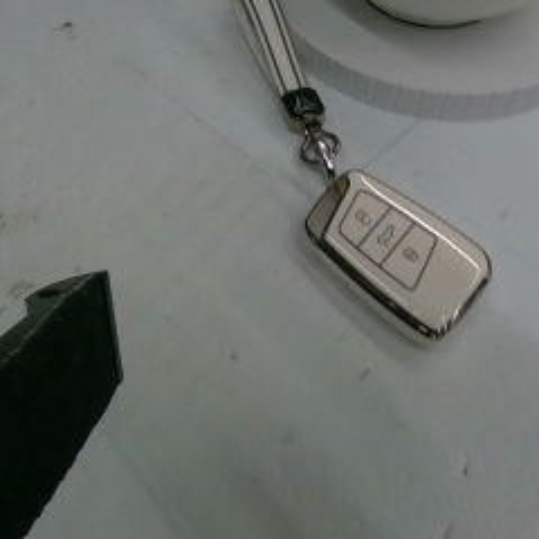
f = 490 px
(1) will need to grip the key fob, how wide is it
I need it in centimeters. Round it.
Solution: 4 centimetres
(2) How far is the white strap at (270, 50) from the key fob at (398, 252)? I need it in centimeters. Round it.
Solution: 11 centimetres
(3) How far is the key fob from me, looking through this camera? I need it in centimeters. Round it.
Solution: 17 centimetres
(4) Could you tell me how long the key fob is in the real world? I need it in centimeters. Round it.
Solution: 6 centimetres
